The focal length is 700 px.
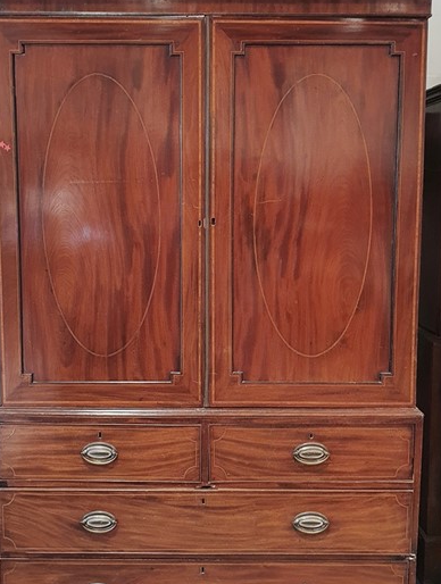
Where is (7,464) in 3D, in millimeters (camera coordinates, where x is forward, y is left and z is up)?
(2040, 626, -506)

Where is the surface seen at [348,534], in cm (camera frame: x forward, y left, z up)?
(206, -38, -72)

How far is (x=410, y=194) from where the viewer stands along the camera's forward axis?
1.99m

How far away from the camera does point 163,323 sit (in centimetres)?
203

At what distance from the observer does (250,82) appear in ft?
6.39

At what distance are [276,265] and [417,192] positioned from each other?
0.44 meters

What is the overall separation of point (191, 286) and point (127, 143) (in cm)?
44

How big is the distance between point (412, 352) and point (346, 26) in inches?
36.5

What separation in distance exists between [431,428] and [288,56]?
4.30 feet

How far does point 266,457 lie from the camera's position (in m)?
2.05

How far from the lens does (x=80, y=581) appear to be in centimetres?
207

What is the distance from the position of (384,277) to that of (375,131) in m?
0.41

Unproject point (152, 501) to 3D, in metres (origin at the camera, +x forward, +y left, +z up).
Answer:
(2.06, 0.20, -0.62)

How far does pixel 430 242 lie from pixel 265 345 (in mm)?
784

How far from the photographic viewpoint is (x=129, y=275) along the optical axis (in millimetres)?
2013

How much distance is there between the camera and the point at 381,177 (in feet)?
6.54

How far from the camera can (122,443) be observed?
2.04m

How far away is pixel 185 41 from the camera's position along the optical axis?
193 centimetres
